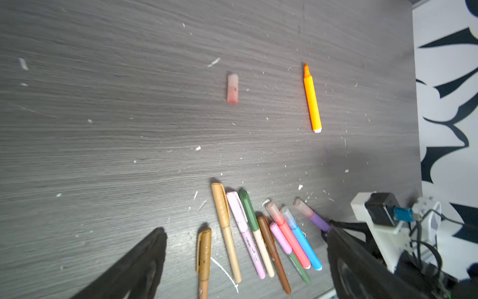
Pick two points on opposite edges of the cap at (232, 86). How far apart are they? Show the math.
Real size ≈ 4.1 cm
Opposite edges: (232, 73), (232, 103)
Size in the image = 103 − 73 = 30 px
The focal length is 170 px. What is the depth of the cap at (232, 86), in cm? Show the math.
Depth = focal length × real size / size in the image = 170 × 4.1 / 30 = 23.2 cm
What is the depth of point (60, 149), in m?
0.167
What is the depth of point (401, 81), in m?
0.501
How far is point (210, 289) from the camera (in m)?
0.225
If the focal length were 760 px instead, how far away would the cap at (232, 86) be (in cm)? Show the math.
Depth = focal length × real size / size in the image = 760 × 4.1 / 30 = 103.9 cm
